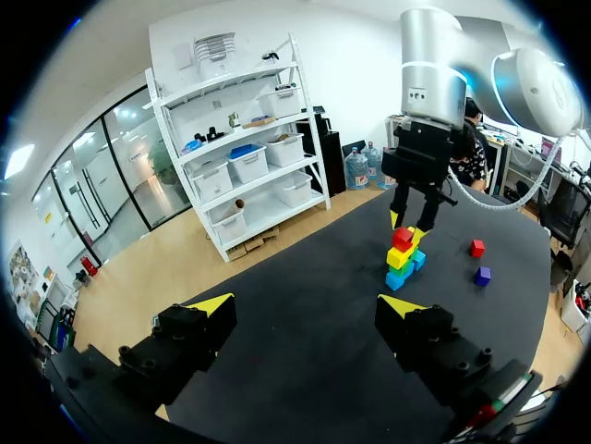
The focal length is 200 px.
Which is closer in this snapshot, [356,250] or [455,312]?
[455,312]

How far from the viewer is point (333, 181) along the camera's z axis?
6.645 feet

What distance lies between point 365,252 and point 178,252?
2090 millimetres

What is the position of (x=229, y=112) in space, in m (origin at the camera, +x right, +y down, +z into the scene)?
(-0.687, -1.041, 1.470)

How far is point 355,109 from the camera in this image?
203.2 cm

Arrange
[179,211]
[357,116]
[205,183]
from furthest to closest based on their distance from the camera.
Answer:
[179,211] > [357,116] > [205,183]

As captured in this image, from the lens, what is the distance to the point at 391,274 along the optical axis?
0.348 m

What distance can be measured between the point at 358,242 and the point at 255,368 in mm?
378

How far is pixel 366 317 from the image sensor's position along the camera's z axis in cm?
32.3

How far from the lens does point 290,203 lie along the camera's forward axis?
175.3 centimetres

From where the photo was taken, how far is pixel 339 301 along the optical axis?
36.6 cm

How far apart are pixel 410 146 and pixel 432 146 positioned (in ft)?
0.114

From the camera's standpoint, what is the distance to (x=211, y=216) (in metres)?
1.532

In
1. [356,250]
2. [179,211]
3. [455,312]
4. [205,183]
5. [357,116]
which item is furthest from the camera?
[179,211]

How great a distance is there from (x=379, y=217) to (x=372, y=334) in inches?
13.80

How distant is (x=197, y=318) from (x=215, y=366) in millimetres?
345

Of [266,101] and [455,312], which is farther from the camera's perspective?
[266,101]

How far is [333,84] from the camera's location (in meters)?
1.764

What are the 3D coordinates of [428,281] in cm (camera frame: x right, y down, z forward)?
(26.4, 11.8, 34.3)

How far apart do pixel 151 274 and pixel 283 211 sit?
64.76 inches

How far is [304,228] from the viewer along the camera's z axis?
5.781 feet

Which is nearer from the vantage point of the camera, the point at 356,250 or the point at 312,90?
the point at 356,250

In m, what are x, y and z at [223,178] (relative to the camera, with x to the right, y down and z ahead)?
(-0.594, -0.354, 1.322)
